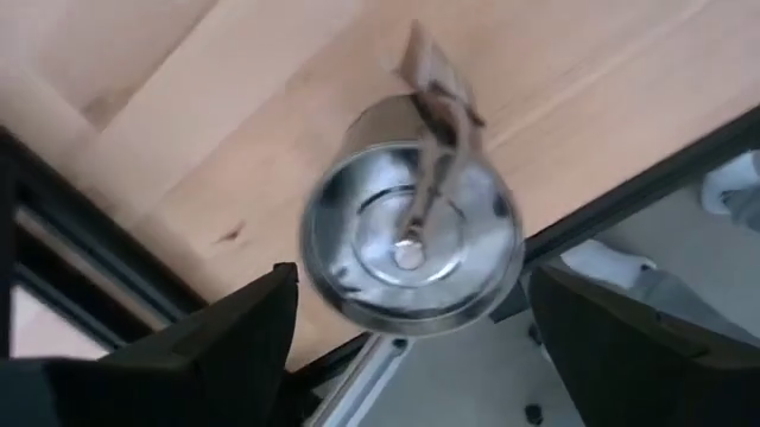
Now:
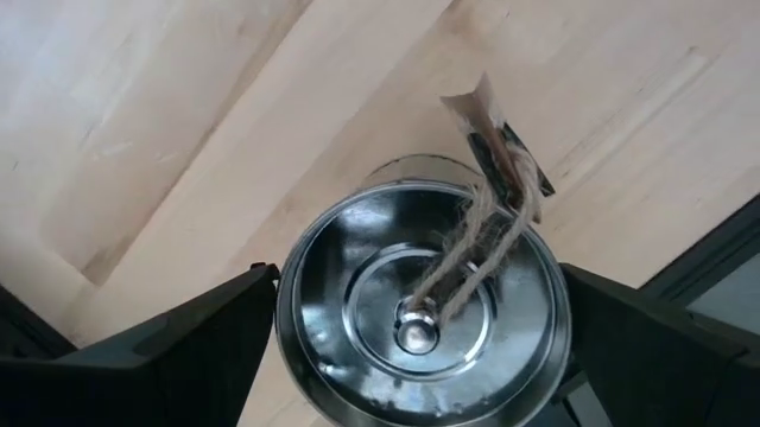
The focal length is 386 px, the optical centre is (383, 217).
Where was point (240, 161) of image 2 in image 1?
[261, 20]
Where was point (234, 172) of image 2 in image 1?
[253, 30]
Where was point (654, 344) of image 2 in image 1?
on the gripper
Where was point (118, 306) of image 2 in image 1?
[121, 153]
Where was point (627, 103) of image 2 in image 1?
[642, 24]
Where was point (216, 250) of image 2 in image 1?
[227, 110]
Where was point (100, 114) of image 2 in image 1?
out of view
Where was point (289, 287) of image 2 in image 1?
moved
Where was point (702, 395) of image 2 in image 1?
on the gripper
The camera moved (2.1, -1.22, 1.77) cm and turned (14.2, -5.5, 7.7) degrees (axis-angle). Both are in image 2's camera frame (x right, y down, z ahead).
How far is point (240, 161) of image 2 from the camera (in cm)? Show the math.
In image 1: (261, 20)
Lens distortion: small
Corrected for the turn = (261, 20) rotated by (-14.2, 5.5, -7.7) degrees = (292, 146)
Parallax in x = 292 − 240 = 52 px
Pixels from centre = 292 − 383 = -91 px
Depth = (focal length × move right − pixels from centre × move ahead) ÷ parallax = (386 × 2.1 − (-91) × 1.77) ÷ 52 = (810.6 − (-161.07)) ÷ 52 = 971.67 ÷ 52 = 18.7 cm
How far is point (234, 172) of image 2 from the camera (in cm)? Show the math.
In image 1: (253, 30)
Lens distortion: small
Corrected for the turn = (253, 30) rotated by (-14.2, 5.5, -7.7) degrees = (286, 155)
Parallax in x = 286 − 234 = 52 px
Pixels from centre = 286 − 383 = -97 px
Depth = (focal length × move right − pixels from centre × move ahead) ÷ parallax = (386 × 2.1 − (-97) × 1.77) ÷ 52 = (810.6 − (-171.69)) ÷ 52 = 982.29 ÷ 52 = 18.9 cm
